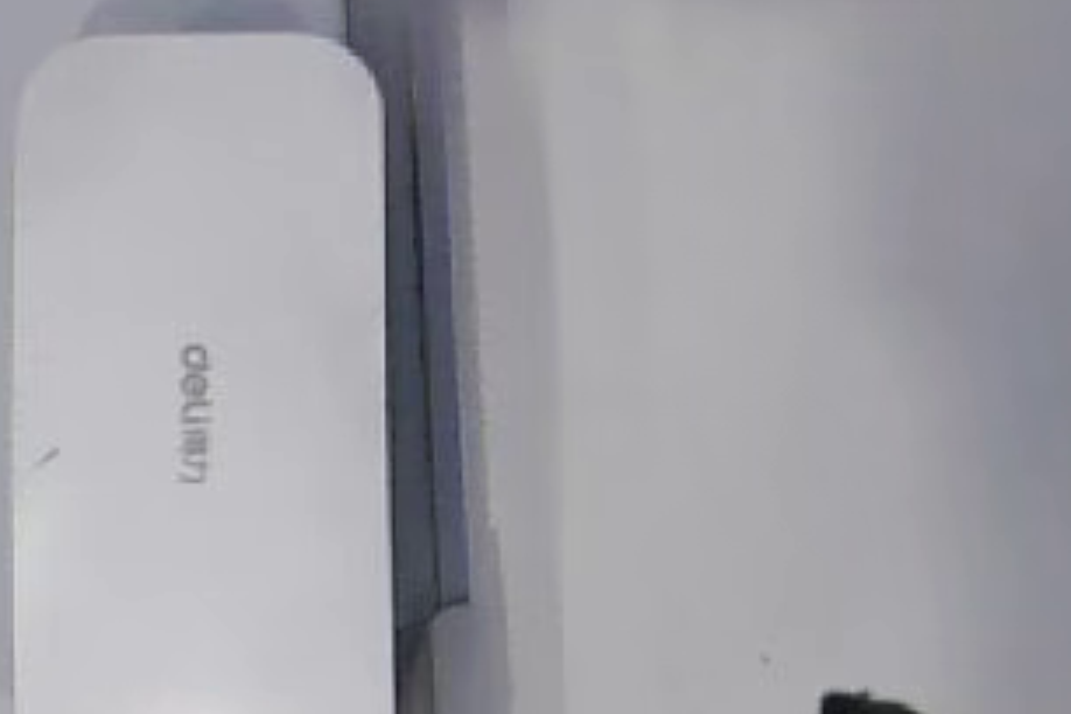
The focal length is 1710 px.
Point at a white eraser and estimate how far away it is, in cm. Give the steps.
Position in the image: (204, 638)
Endpoints: (15, 428), (383, 428)
Size in pixels = 383 - 15 = 368 px
Real size ≈ 5.9 cm
Distance from the camera = focal length * real size / size in pixels = 1710 * 5.9 / 368 = 27.4 cm
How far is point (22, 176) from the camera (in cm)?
28.0
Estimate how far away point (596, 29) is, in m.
0.32
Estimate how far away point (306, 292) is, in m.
0.28
